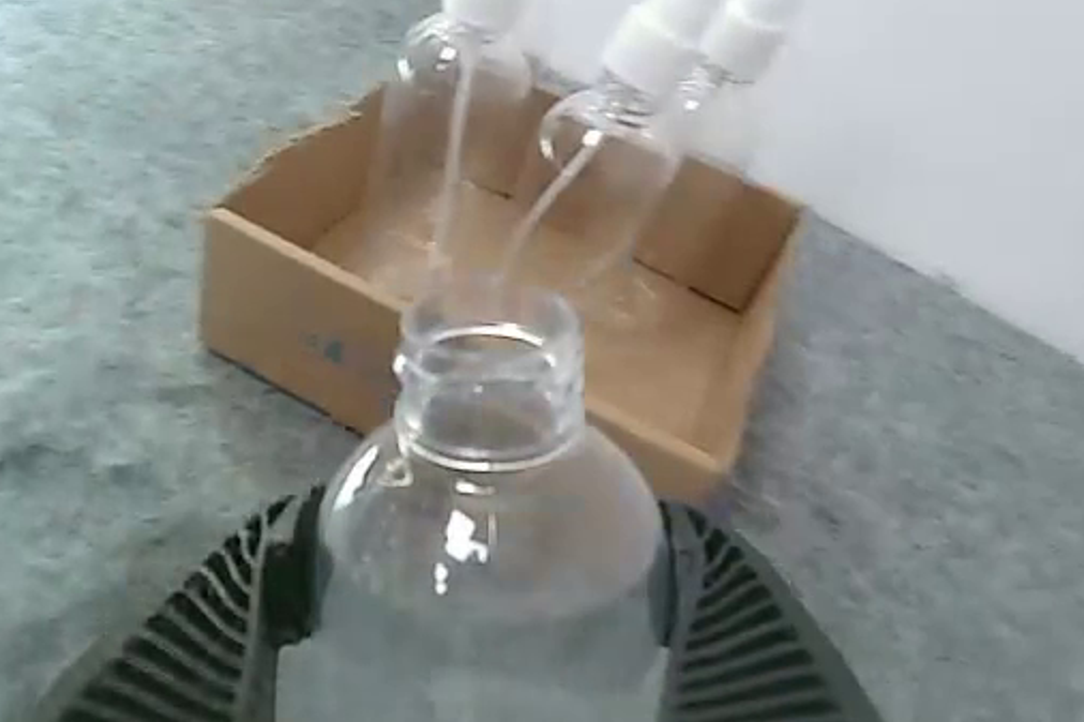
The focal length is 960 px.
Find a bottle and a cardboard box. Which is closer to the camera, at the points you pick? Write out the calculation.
Bottle: pixel (493, 600), depth: about 10.4 cm
Cardboard box: pixel (298, 307), depth: about 27.3 cm
Comparison: 10.4 < 27.3
Closer to the camera: bottle
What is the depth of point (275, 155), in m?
0.299
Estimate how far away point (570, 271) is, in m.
0.382
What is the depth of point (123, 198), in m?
0.349
